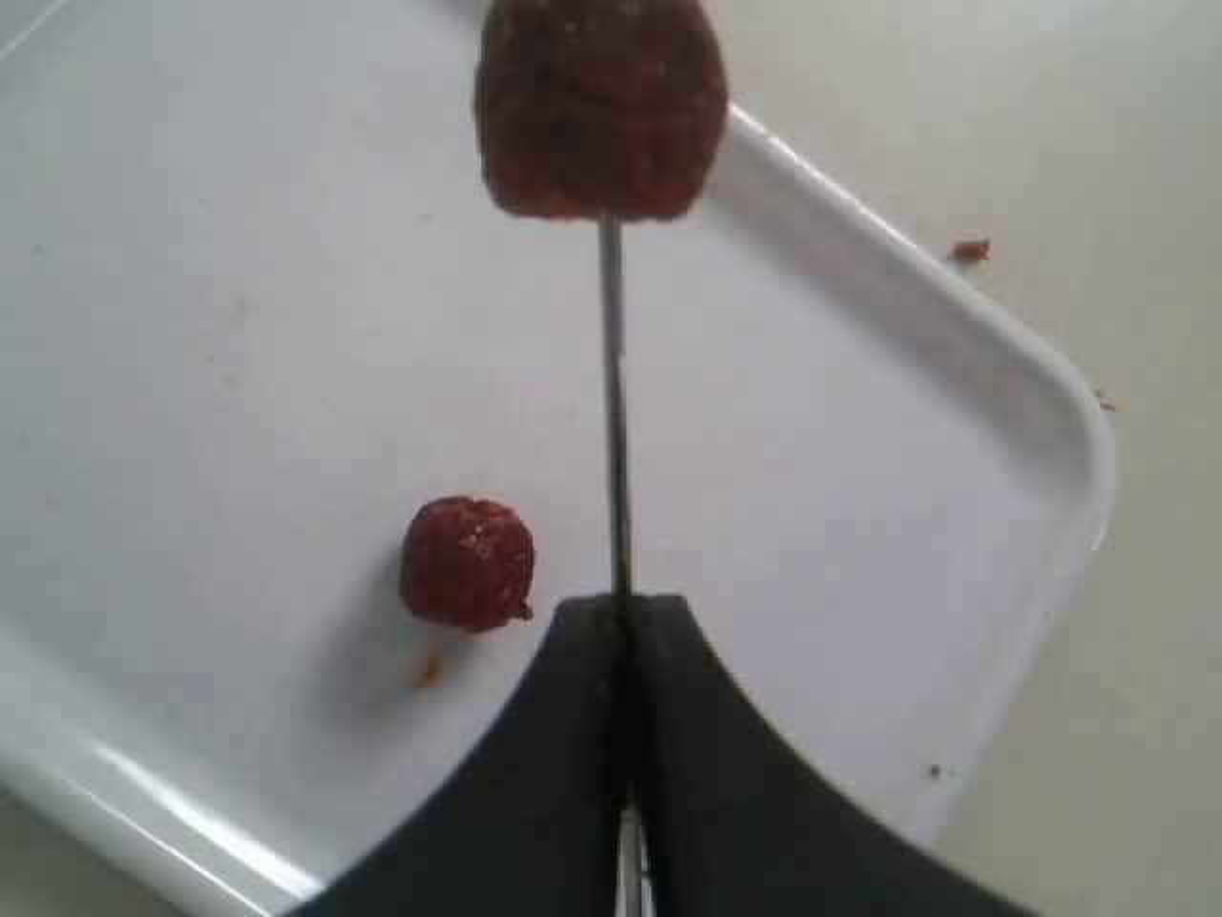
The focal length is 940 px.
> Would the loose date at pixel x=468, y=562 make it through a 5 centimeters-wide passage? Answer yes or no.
Yes
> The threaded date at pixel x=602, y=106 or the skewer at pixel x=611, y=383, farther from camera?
The skewer
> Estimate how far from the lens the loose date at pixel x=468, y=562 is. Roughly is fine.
Approx. 17 centimeters
